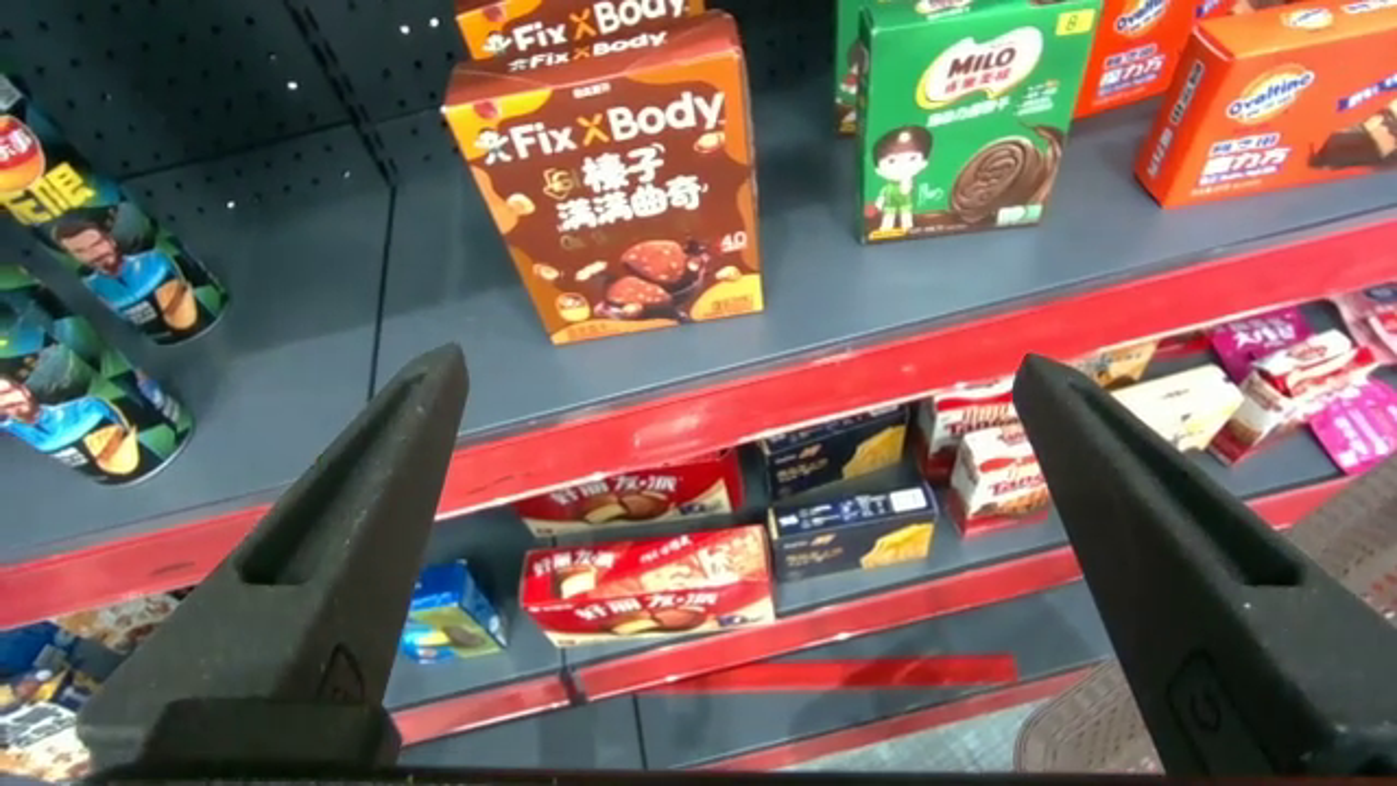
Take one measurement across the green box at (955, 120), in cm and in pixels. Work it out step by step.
Actual size: about 11.8 cm
Opposite edges: (857, 126), (1073, 113)
Apparent size = sqrt((1073 - 857)^2 + (126 - 113)^2) = 216 px
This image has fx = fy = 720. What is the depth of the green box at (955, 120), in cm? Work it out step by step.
Depth = focal length * actual size / apparent size = 720 * 11.8 / 216 = 39.3 cm
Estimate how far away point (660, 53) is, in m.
0.320
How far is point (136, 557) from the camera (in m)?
0.420
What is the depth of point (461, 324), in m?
0.481
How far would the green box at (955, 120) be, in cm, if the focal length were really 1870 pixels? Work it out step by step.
Depth = focal length * actual size / apparent size = 1870 * 11.8 / 216 = 102.2 cm
